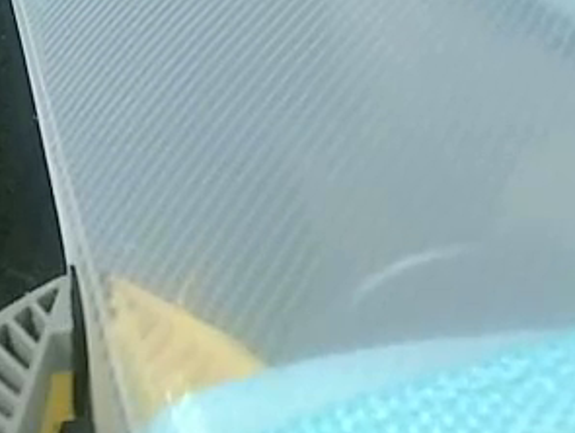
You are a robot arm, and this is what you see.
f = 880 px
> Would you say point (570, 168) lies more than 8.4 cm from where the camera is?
yes
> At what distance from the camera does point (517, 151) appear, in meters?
The depth is 0.210 m.
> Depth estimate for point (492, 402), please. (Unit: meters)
I'd say 0.091 m.
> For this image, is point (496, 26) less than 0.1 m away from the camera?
no
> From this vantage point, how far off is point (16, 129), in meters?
Looks like 0.255 m.
